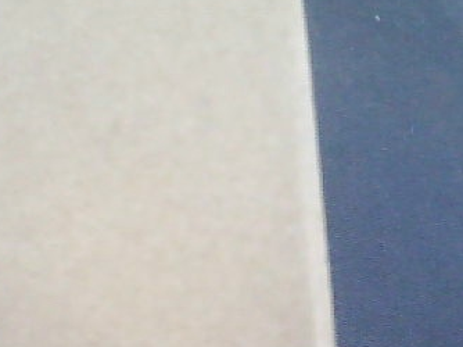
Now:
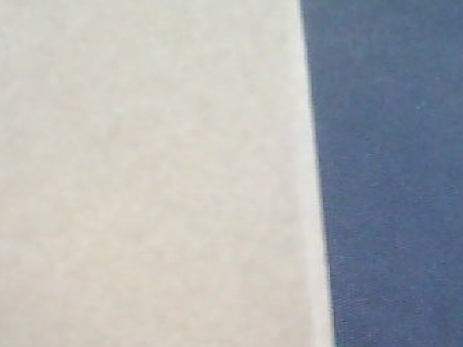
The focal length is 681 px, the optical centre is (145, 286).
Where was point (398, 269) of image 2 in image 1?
[382, 299]
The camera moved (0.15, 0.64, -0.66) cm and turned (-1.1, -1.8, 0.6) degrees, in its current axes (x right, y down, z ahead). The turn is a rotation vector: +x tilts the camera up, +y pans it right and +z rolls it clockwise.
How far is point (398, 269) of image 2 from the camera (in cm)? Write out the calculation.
Match in image 1: (382, 299)
Lens distortion: small
With the camera's turn undone = (382, 299) rotated by (1.1, 1.8, -0.6) degrees = (406, 283)
Parallax in y = 283 - 269 = 14 px
Pixels from centre = 283 - 286 = -3 px
Depth = (focal length * move down - pixels from centre * move ahead) / parallax = (681 * 0.64 - (-3) * (-0.66)) / 14 = (435.84 - 1.98) / 14 = 433.86 / 14 = 31.0 cm
